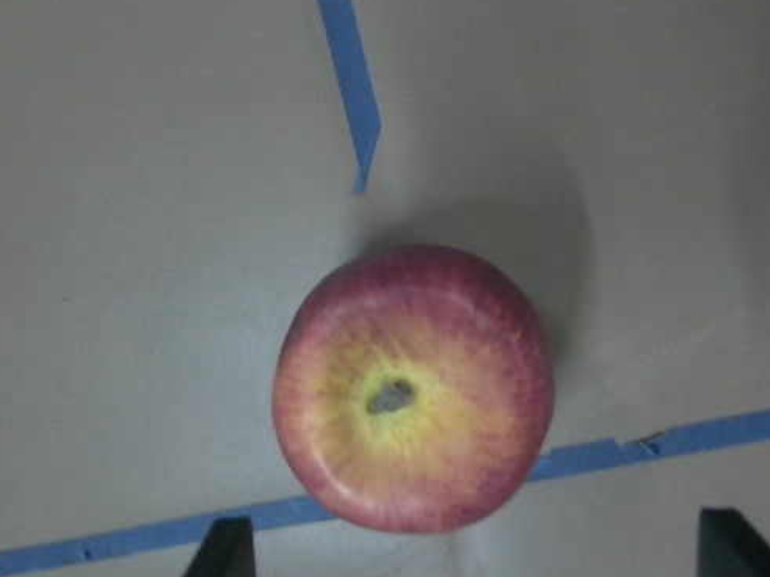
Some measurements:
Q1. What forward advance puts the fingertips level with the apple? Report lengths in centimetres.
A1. 0.8

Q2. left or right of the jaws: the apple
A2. left

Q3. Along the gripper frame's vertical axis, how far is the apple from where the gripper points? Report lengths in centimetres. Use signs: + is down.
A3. -2.7

